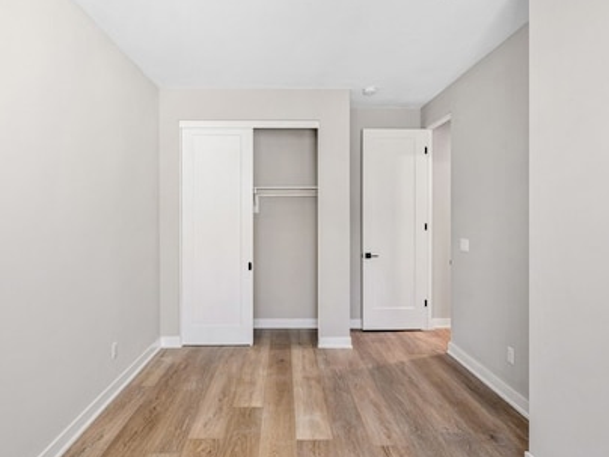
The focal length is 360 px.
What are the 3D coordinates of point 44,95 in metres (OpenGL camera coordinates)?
(-1.39, 0.71, -1.87)

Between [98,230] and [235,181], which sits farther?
[235,181]

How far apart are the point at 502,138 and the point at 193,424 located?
305 cm

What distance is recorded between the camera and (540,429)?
6.16ft

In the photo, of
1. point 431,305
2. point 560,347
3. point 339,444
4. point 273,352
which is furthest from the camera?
point 431,305

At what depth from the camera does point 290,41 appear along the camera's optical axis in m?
2.72

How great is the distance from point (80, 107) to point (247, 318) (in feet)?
8.17

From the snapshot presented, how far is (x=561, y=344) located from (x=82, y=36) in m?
3.18

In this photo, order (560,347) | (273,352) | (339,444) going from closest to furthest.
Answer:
(560,347) → (339,444) → (273,352)

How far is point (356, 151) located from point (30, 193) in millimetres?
3432

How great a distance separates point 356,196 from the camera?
4.47m

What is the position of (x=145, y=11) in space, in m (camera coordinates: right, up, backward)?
(-1.03, 1.40, -2.29)

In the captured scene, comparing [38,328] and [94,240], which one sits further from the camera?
[94,240]

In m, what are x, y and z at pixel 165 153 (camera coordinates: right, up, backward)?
(-1.45, 0.78, -3.68)

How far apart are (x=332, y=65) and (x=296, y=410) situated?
2.79m

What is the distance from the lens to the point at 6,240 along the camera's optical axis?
1606mm

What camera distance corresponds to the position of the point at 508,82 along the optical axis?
2794 millimetres

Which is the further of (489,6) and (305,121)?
(305,121)

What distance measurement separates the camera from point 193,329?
3.77 m

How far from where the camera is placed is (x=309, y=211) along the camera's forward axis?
14.8 feet

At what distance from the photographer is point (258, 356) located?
3550 mm

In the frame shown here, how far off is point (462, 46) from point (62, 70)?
111 inches

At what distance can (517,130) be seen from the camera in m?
2.71
